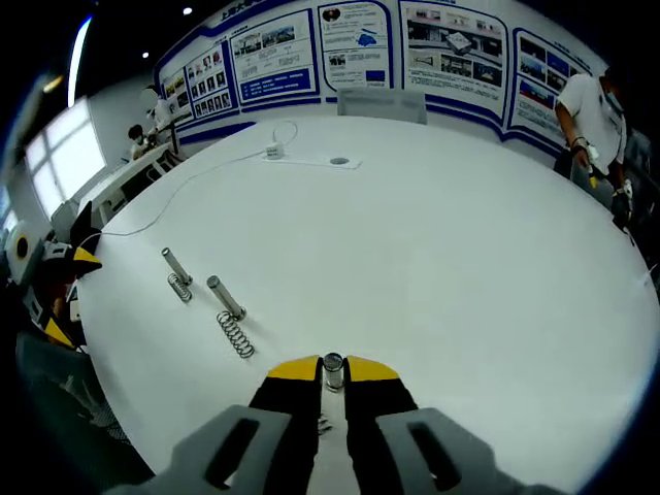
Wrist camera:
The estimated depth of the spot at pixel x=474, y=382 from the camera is 13.6 cm.
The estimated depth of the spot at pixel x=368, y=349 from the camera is 17.3 cm.
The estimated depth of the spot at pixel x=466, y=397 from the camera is 12.8 cm.
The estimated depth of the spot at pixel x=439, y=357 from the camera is 15.9 cm.
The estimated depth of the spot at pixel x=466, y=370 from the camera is 14.5 cm.
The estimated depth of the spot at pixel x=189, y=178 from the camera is 50.2 cm.
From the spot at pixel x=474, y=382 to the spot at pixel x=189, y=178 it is 73.2 cm.
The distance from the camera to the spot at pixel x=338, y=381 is 13.5 cm.
